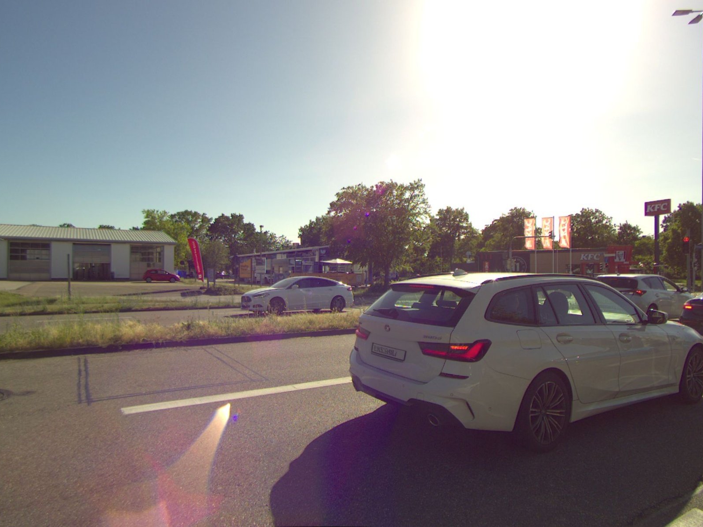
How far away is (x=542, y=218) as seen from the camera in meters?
58.5

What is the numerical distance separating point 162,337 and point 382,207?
79.9 ft

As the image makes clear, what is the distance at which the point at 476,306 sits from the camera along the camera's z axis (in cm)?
361

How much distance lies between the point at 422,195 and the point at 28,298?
25503 mm

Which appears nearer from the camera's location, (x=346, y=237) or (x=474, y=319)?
(x=474, y=319)

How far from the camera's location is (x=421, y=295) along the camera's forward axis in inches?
154

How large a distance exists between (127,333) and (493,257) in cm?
7695

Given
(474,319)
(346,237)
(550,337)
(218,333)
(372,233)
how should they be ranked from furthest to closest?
(372,233)
(346,237)
(218,333)
(550,337)
(474,319)

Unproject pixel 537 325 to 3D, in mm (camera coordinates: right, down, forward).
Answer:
(1599, 512, 3823)

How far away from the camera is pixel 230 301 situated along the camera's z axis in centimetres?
2140

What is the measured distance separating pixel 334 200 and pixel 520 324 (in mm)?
28277

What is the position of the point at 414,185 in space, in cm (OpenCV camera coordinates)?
(493, -583, 3415)

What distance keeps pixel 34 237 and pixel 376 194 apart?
129ft

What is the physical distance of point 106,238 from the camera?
49.6m

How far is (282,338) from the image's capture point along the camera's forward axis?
28.2ft

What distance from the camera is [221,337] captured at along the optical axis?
846 centimetres

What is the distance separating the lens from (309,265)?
4394cm

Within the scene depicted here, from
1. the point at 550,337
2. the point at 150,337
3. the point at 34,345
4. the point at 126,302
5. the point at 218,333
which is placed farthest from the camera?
the point at 126,302

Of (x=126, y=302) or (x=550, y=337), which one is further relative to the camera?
(x=126, y=302)

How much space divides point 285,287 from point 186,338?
28.2 feet

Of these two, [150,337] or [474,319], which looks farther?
[150,337]

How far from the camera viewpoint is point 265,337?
28.9ft

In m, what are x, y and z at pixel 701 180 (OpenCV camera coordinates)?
(17.49, -3.99, 22.72)
